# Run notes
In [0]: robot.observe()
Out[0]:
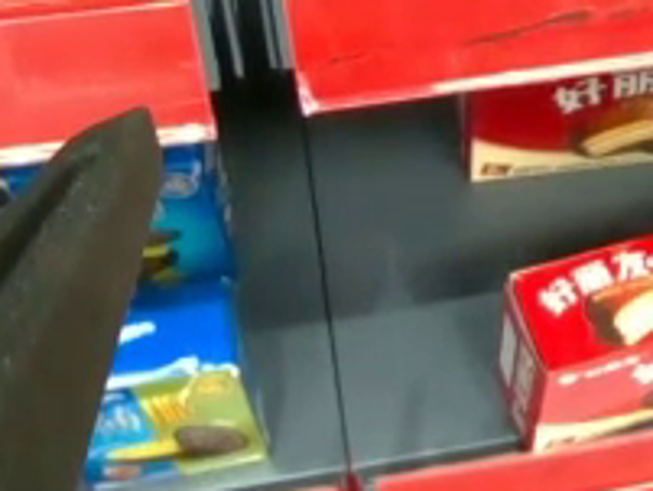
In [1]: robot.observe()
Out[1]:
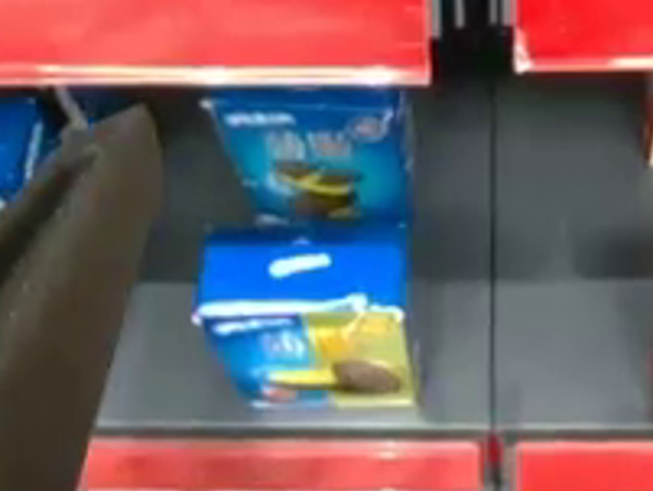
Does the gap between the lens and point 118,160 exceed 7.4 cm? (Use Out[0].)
Yes.
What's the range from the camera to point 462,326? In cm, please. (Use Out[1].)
60.4 cm.
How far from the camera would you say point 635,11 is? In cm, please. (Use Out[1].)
23.4 cm.
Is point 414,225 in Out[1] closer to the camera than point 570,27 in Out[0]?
No.
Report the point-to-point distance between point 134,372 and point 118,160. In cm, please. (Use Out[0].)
38.6 cm.
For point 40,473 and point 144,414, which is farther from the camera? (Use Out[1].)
Point 144,414.
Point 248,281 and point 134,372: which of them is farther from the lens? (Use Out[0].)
Point 248,281.
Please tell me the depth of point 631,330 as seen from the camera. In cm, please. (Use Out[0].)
49.2 cm.
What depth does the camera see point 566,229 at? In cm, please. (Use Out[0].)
62.9 cm.
